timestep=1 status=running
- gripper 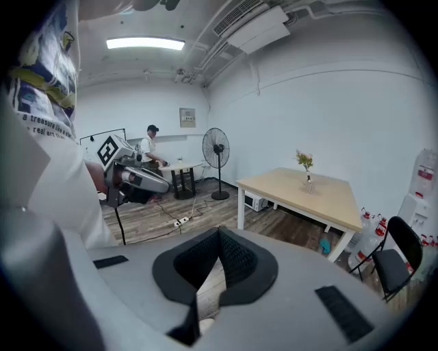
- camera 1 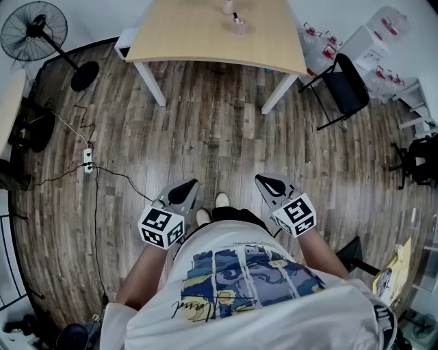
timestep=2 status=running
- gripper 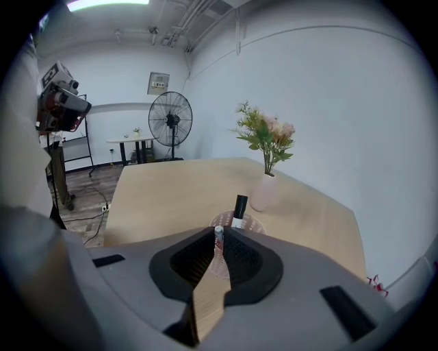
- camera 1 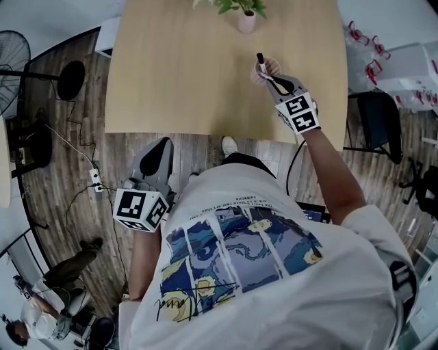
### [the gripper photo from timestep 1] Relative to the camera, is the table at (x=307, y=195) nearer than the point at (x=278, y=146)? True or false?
true

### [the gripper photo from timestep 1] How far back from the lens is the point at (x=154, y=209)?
1.76 m

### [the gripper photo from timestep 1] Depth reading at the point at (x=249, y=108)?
1.74 m

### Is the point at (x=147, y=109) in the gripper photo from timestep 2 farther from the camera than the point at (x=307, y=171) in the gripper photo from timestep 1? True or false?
true

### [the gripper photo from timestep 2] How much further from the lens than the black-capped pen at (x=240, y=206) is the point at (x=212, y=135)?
1.29 m

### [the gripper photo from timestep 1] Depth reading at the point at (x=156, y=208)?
1.79 m

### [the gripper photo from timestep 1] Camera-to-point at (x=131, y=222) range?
1.35 m

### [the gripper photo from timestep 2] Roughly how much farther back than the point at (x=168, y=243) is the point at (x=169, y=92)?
1.04 m

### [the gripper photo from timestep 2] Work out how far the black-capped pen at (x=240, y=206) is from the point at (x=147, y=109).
2.84 m

